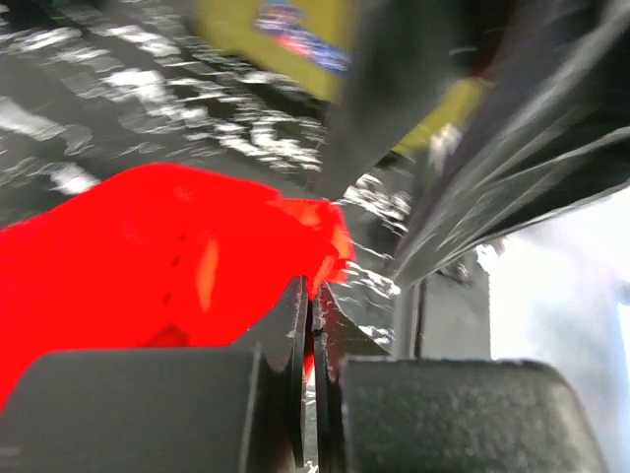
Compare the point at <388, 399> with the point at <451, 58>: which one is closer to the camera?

the point at <388, 399>

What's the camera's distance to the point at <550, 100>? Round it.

3 inches

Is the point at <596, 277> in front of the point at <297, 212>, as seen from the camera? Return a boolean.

false

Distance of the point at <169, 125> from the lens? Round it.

15 inches

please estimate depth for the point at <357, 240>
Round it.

18 inches

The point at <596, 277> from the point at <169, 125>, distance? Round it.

30 inches

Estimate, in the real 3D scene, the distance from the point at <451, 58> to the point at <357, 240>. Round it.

13 inches

